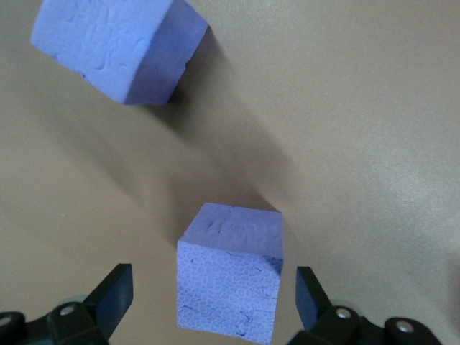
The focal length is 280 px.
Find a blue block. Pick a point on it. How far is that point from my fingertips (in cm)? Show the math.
Where the fingertips would meet: at (214, 281), depth ≈ 16.4 cm
Blue block: at (131, 47), depth ≈ 13.2 cm
Ahead = object depth - fingertip depth = 13.2 - 16.4 = -3.2 cm
Right of the fingertips ≈ -3.8 cm
Down from the fingertips ≈ -12.4 cm
Total distance = sqrt(ahead^2 + right^2 + down^2) = sqrt((-3.2)^2 + (-3.8)^2 + (-12.4)^2) = 13.4 cm
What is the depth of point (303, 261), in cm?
21.1
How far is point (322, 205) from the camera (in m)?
0.20
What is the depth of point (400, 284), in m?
0.20
